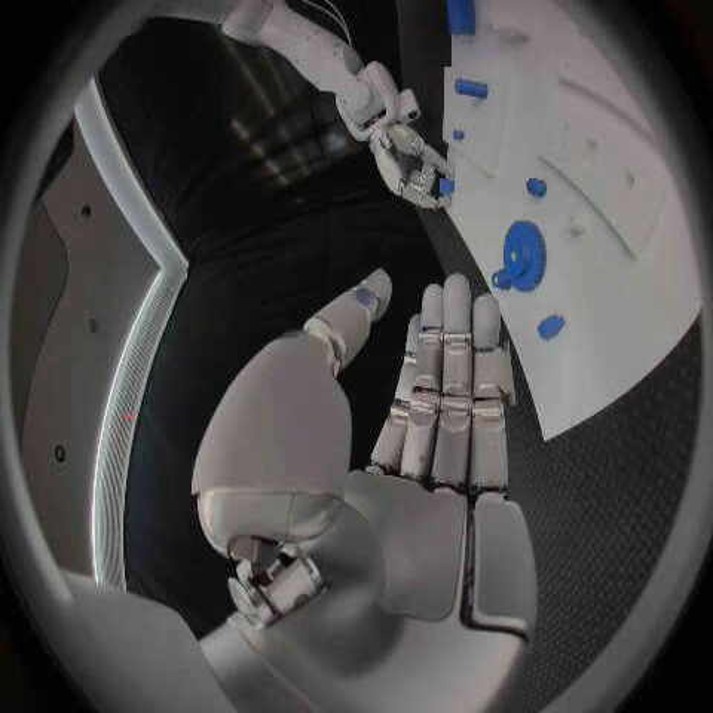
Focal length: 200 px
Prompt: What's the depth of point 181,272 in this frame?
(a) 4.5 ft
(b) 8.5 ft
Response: (a)

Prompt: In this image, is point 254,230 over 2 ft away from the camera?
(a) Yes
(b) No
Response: (a)

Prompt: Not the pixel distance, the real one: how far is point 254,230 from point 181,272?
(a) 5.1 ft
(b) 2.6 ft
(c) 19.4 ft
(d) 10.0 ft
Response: (b)

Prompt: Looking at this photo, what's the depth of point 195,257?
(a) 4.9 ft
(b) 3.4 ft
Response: (a)

